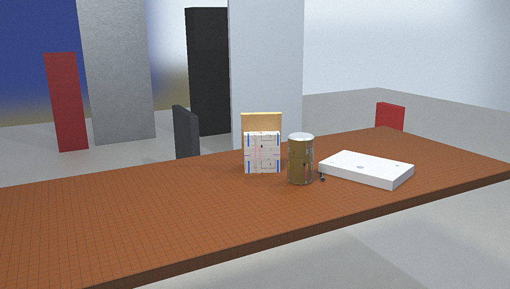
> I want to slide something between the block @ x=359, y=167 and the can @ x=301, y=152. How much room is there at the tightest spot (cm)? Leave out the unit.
5.3
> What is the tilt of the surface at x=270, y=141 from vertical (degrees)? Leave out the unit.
0
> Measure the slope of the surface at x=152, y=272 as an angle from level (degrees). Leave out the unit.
89
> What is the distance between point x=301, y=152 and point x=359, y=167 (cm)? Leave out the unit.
18.9
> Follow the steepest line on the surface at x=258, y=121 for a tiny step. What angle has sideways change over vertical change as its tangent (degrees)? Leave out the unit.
15
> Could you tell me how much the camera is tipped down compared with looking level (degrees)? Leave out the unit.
17
